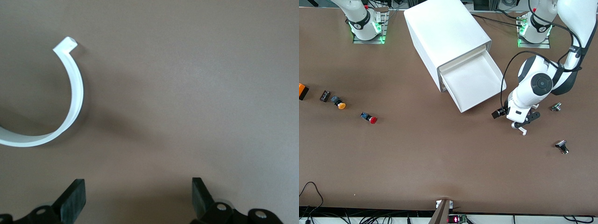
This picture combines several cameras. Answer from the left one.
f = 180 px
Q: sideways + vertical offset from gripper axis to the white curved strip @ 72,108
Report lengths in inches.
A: 3.9 inches to the left; 2.5 inches up.
